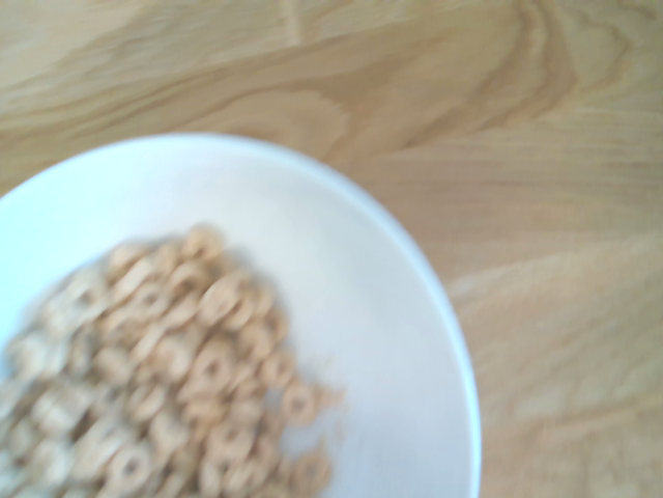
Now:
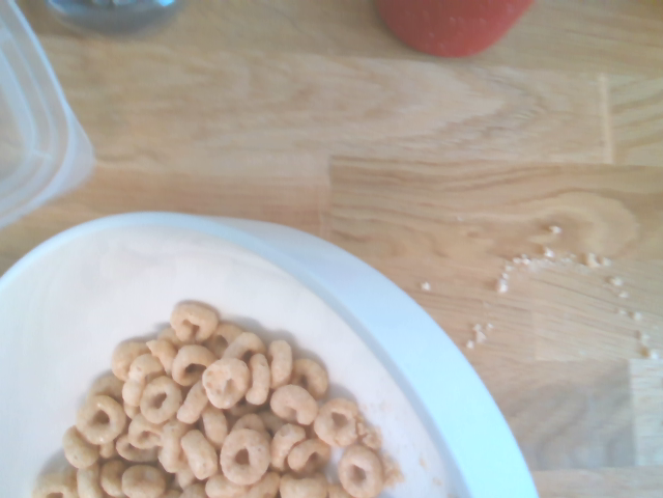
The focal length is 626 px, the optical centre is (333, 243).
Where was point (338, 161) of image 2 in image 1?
out of view
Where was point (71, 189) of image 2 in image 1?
out of view
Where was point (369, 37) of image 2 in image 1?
out of view
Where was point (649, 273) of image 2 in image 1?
[370, 176]
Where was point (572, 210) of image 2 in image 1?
[249, 119]
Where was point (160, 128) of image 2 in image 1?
out of view
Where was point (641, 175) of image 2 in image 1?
[344, 49]
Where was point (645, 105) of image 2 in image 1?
out of view
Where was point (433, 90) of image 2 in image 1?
[44, 17]
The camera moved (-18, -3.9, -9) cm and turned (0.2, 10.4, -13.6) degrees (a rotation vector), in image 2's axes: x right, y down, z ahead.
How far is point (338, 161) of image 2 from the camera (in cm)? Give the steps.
Same point in image 1: out of view, so can't triangulate
Depth ≈ 29.8 cm
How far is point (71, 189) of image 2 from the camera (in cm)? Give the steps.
Same point in image 1: out of view, so can't triangulate
Depth ≈ 27.3 cm
